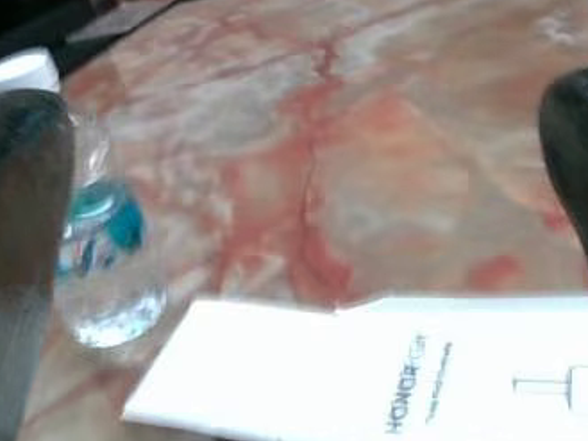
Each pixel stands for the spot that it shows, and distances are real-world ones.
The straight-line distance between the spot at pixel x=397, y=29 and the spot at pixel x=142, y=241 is 39.6 cm.
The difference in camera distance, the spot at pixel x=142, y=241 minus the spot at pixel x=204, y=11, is -58.2 cm.
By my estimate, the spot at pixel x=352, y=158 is 45.8 cm from the camera.
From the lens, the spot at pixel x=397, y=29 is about 65.2 cm away.
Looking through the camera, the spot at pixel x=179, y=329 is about 28.8 cm away.
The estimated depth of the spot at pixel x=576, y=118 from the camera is 9.5 cm.
